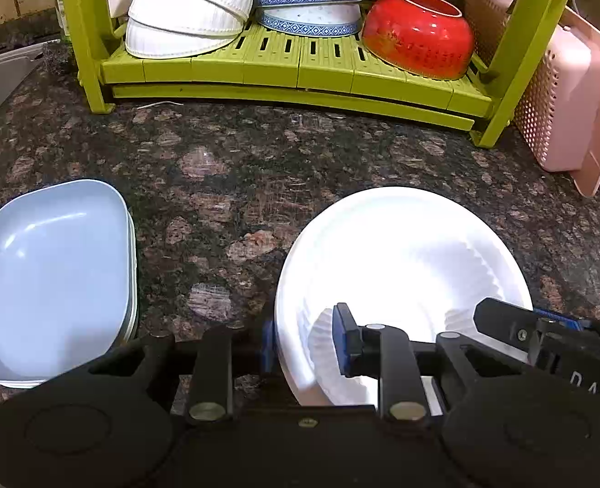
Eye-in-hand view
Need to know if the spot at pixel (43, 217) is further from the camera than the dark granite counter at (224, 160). no
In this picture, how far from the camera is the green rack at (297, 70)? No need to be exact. 27 centimetres
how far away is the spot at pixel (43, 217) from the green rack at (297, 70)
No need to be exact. 24 centimetres
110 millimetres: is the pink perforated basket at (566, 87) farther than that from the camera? yes
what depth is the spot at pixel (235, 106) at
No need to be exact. 32 centimetres
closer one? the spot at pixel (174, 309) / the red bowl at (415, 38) the spot at pixel (174, 309)
